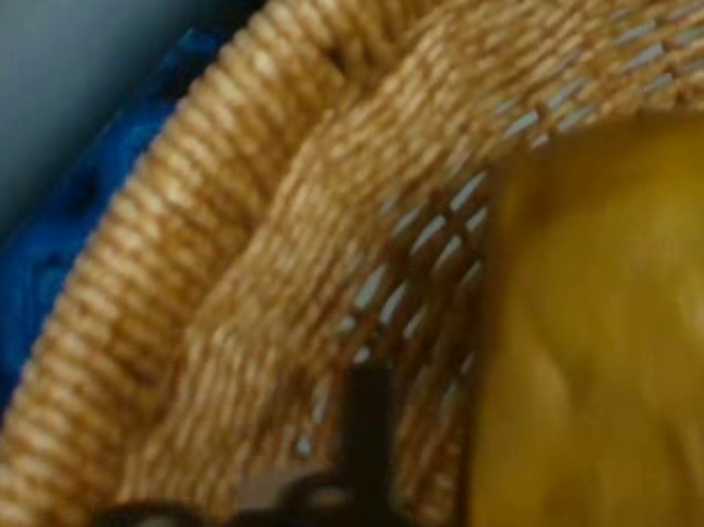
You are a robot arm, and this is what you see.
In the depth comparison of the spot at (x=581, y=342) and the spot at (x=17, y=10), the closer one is the spot at (x=581, y=342).
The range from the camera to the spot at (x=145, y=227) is 16.7 cm.
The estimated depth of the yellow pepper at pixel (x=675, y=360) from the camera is 17.5 cm.
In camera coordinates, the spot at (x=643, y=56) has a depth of 20.8 cm.
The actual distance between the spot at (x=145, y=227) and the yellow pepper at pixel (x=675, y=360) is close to 6.8 cm.
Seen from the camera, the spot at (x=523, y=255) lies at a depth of 18.4 cm.
